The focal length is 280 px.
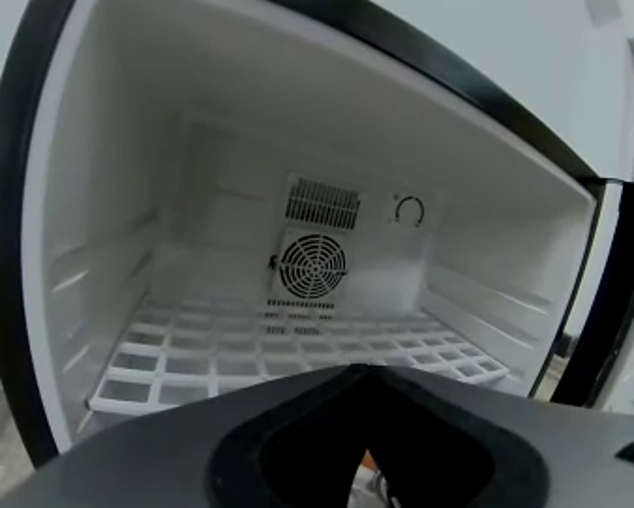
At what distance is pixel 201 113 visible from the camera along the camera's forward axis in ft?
0.835

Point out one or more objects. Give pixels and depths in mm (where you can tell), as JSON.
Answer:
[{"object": "fan grille", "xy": [314, 267], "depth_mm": 340}, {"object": "bare wire shelf", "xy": [295, 342]}]

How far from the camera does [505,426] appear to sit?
0.198ft

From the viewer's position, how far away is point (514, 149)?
142 mm

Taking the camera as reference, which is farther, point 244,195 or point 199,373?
point 244,195

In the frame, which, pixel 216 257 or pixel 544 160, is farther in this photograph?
pixel 216 257

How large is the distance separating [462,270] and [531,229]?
0.348 feet

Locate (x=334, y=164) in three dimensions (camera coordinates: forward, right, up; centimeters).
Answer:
(31.6, 1.9, 10.4)

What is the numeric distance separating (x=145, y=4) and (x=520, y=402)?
0.623 ft

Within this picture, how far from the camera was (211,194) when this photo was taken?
0.288 m

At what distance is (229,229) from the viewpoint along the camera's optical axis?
30.4 cm

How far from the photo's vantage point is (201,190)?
285 millimetres

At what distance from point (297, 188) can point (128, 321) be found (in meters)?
0.209

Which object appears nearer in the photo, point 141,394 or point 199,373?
point 141,394

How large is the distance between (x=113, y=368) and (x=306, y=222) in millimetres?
231

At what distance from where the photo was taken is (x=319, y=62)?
111 mm

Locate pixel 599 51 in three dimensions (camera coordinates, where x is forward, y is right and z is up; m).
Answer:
(0.631, 1.120, 0.815)

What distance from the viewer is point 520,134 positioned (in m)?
0.138
